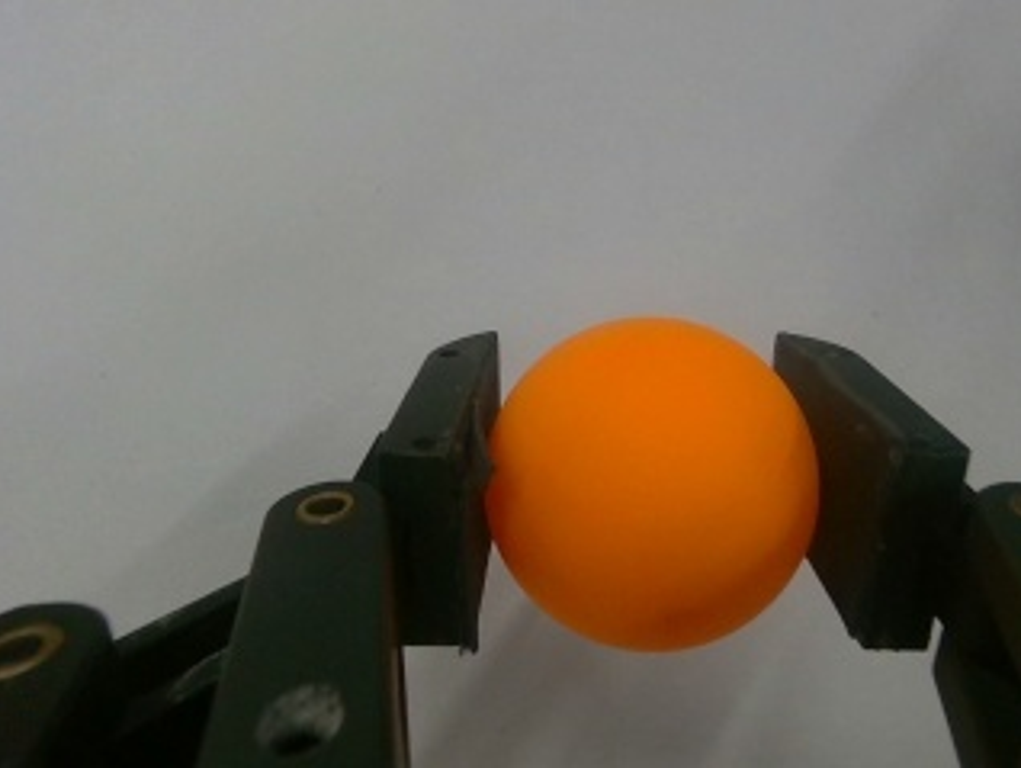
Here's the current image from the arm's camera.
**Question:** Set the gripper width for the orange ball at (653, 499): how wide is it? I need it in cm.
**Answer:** approximately 4.1 centimetres

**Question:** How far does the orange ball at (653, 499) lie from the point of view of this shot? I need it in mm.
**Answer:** approximately 80 millimetres

